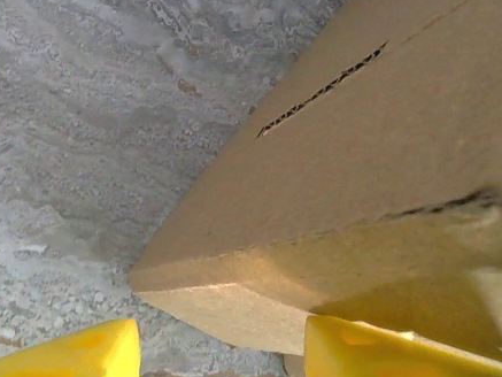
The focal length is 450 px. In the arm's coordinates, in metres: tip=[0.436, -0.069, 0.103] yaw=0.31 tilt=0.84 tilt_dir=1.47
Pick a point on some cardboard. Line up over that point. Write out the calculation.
Cardboard: at (423, 215)
Spot straight below the gripper: (128, 329)
Offset right in the image ≈ 0.001 m
Offset up in the image ≈ 0.016 m
Image right, in the arm's axes = (cos(yaw), sin(yaw)) = (cos(0.31), sin(0.31)) = (0.952, 0.305)
Image up, in the arm's axes = (-sin(yaw), cos(yaw)) = (-0.305, 0.952)
Move = offset right * image right + offset up * image up = 0.001 * (0.952, 0.305) + 0.016 * (-0.305, 0.952) = (-0.004, 0.016) m
Goal = tip + move = (0.436, -0.069) + (-0.004, 0.016) = (0.432, -0.053) m
Length of the move = sqrt((-0.004)^2 + 0.016^2) = 0.016 m
Lined up before moving (within 0.02 m)? 0.016 < 0.02, so yes
